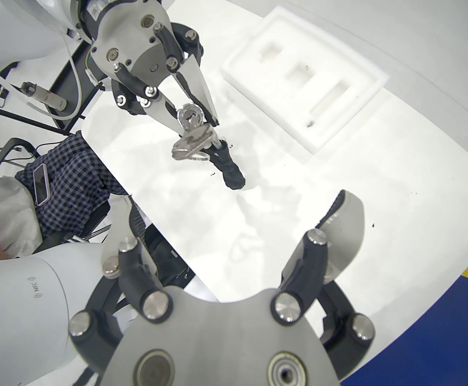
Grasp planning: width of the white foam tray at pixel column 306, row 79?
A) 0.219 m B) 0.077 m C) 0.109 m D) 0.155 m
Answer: A) 0.219 m
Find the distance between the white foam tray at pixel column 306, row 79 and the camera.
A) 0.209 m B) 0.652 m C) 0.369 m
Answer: C) 0.369 m
